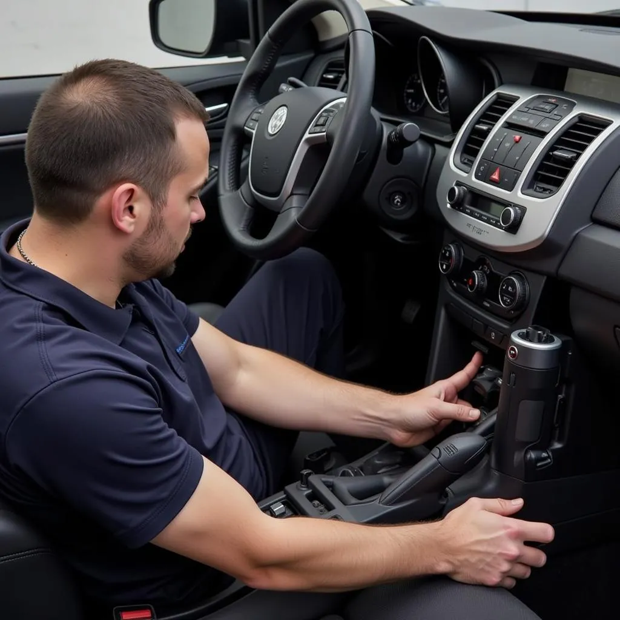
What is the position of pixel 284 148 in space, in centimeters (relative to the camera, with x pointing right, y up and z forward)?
(-5, 33, 166)

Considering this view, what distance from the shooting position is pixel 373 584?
1.19 meters

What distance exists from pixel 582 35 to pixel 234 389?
2.93 ft

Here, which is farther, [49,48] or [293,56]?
[49,48]

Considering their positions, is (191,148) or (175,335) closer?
(191,148)

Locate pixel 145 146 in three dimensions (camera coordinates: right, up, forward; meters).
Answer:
(-0.22, 0.21, 1.07)

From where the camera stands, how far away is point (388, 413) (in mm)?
1540

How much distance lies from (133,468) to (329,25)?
165cm

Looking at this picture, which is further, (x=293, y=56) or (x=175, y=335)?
(x=293, y=56)

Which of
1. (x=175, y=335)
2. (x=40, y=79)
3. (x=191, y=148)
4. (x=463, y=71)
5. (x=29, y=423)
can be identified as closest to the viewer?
(x=29, y=423)

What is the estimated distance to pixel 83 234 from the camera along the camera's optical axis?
107cm

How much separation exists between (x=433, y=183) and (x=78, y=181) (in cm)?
83

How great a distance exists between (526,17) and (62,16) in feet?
9.20

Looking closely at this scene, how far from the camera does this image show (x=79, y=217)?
41.8 inches

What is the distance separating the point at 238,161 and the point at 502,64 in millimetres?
648

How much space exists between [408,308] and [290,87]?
604mm

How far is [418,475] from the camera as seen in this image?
1.33 m

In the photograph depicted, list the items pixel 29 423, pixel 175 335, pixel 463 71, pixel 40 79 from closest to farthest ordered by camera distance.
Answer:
pixel 29 423 < pixel 175 335 < pixel 463 71 < pixel 40 79

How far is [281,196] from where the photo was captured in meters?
1.65

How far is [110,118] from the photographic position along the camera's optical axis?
105cm

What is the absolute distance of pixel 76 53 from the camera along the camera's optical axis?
376cm

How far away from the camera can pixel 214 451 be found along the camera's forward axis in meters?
1.34

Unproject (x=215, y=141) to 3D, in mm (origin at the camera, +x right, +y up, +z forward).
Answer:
(-285, 505, 2461)
